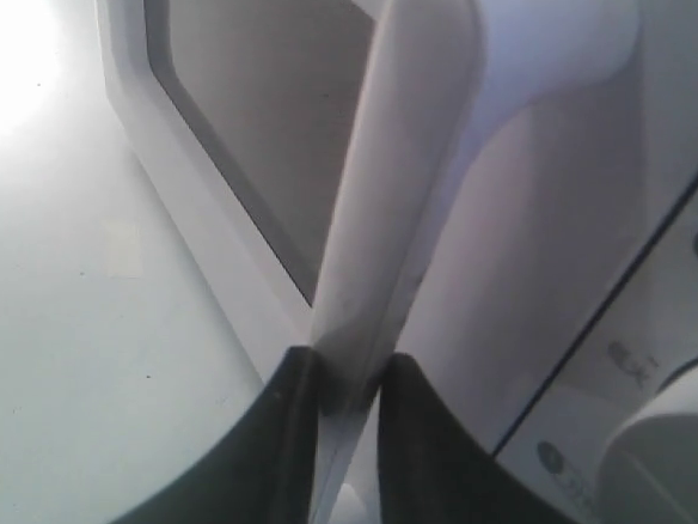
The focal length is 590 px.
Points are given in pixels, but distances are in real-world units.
distance from the point at (457,428) to the point at (144,446) is roughly 19.8 centimetres
Along the camera's viewing axis, the point at (135,175) is 36.6 centimetres out.
Of the point at (449,38) and the point at (144,446), the lower depth value goes to the point at (449,38).
Relative to the camera, the point at (104,184) sits at a depth of 35.7 centimetres.
The estimated depth of the point at (85,489) from the camera is 23.5 centimetres.
Looking through the camera, the point at (389,230) is about 9.0 centimetres away.
